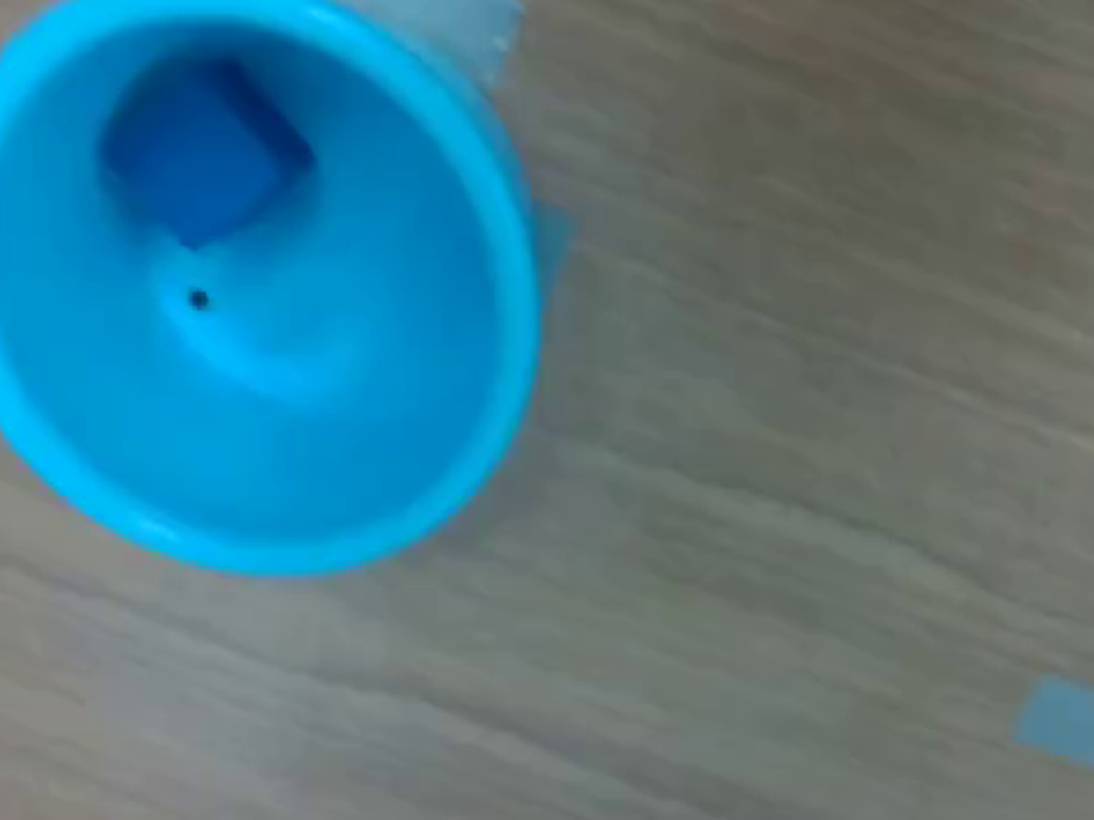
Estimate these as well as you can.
[INFO] the light blue cup at (295, 427) → the blue cube at (202, 151) length: 60 millimetres
[INFO] sensor-to-blue cube at (202, 151) distance: 267 millimetres
[INFO] the blue cube at (202, 151) width: 32 millimetres
[INFO] the light blue cup range from camera: 302 millimetres
